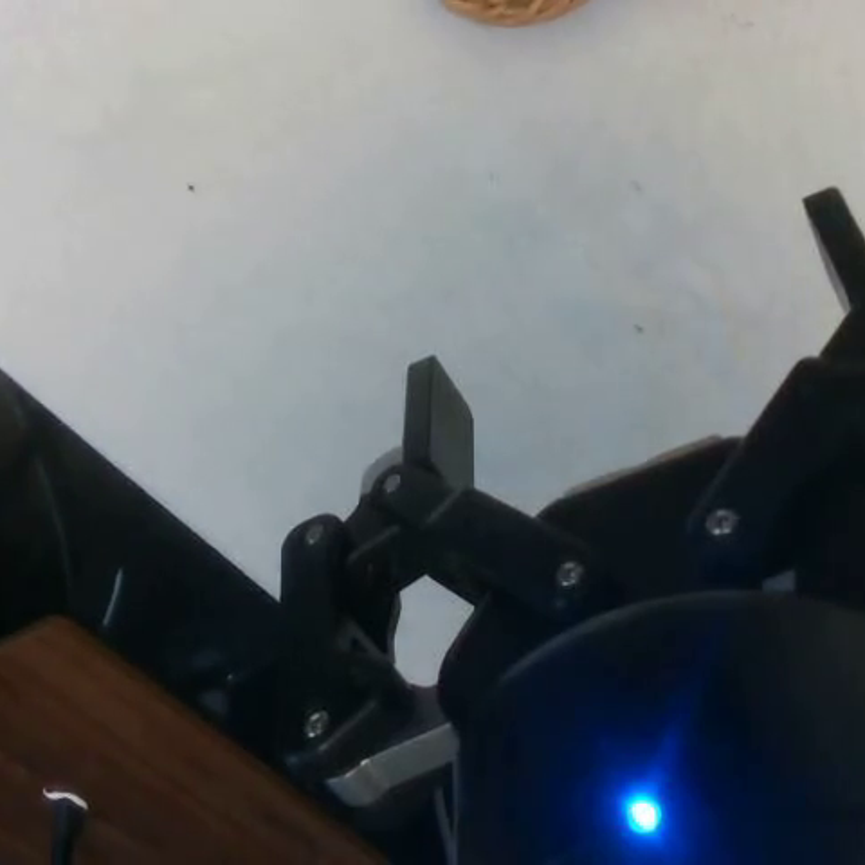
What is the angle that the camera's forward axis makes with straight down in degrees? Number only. 43
